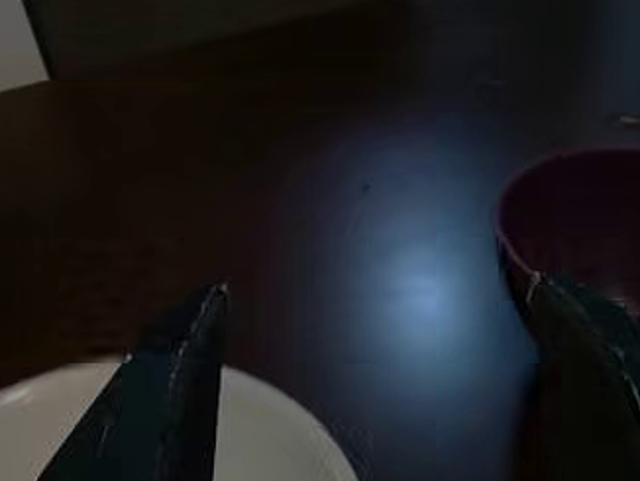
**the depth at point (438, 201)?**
Around 39.6 centimetres

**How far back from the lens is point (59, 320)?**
Around 35.8 centimetres

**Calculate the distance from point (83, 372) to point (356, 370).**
Around 10.2 centimetres

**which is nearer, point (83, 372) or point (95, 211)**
Point (83, 372)

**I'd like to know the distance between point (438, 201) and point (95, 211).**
Around 18.3 centimetres

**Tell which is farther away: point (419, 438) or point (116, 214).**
Point (116, 214)

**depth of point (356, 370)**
Around 30.8 centimetres

